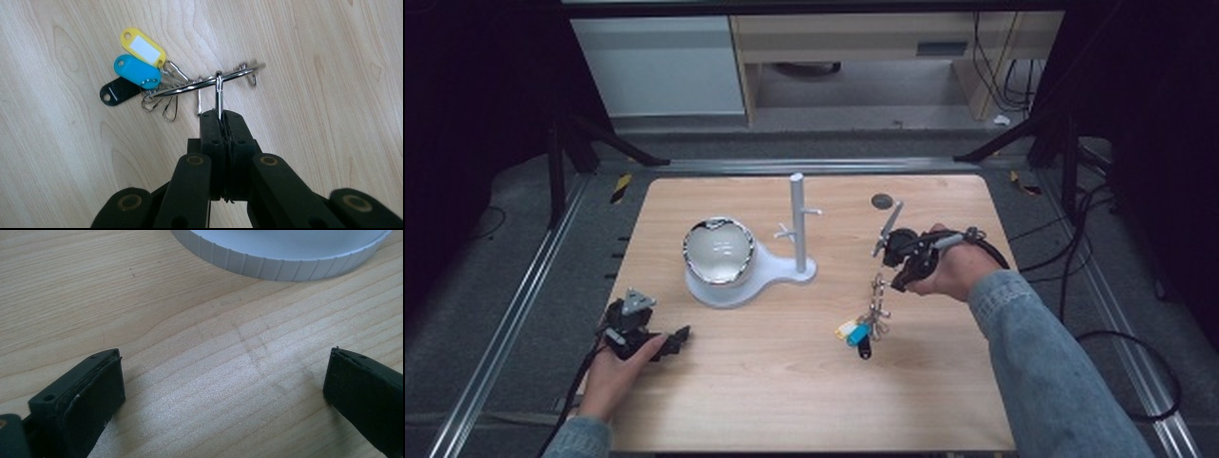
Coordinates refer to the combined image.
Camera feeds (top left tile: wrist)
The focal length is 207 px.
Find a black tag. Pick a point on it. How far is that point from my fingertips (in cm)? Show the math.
Where the fingertips would meet: at (217, 129), depth ≈ 11.2 cm
Black tag: at (119, 91), depth ≈ 19.1 cm
Ahead = object depth - fingertip depth = 19.1 - 11.2 = 7.9 cm
Right of the fingertips ≈ -8.5 cm
Down from the fingertips ≈ -3.0 cm
Total distance = √(ahead² + right² + down²) = √(7.9² + (-8.5)² + (-3.0)²) = 12.0 cm
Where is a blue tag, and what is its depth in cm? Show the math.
Position in the image: (133, 70)
Edges: (115, 60), (159, 83)
Size in pixels = √((159 - 115)² + (83 - 60)²) = 50 px
Physical size ≈ 4.3 cm
Distance = focal length × physical size / size in pixels = 207 × 4.3 / 50 = 17.8 cm
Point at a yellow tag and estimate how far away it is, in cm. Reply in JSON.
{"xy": [144, 45], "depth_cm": 18.8}
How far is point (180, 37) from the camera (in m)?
0.196
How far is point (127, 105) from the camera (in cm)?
19.7
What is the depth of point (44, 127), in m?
0.192
